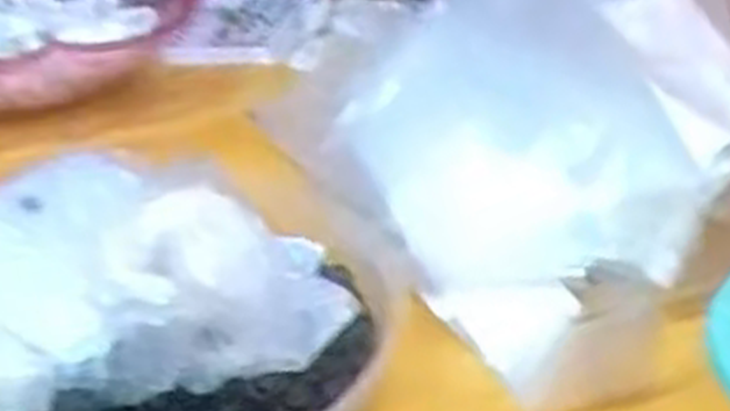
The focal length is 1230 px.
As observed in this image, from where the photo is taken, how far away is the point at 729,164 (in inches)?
20.13

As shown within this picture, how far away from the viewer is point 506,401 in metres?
0.494

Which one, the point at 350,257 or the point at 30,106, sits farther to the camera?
the point at 30,106

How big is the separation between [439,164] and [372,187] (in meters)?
0.037

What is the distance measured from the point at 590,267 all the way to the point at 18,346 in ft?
0.774

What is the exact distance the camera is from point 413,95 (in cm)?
67.4

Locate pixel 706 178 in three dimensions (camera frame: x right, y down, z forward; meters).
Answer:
(0.145, -0.011, 0.512)

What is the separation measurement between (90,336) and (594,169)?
242 millimetres

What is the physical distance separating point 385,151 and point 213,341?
221 mm

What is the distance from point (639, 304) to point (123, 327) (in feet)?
0.701

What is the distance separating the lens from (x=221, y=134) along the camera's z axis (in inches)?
28.83

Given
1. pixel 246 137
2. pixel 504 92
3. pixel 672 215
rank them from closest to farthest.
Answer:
1. pixel 672 215
2. pixel 504 92
3. pixel 246 137

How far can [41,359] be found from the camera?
475 millimetres

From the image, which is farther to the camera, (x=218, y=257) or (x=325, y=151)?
(x=325, y=151)

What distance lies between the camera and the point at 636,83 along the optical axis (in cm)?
56.3

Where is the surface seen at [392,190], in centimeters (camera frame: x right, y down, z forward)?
(1.4, -0.8, 63.6)

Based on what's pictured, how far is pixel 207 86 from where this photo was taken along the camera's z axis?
781 mm

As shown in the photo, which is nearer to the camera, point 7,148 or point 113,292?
point 113,292

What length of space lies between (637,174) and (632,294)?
0.180 feet

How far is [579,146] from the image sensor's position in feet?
1.904

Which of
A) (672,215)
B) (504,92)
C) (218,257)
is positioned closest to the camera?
(218,257)

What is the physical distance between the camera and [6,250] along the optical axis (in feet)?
1.668

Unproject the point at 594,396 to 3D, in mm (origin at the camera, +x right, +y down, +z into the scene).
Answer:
(91, 76, 488)
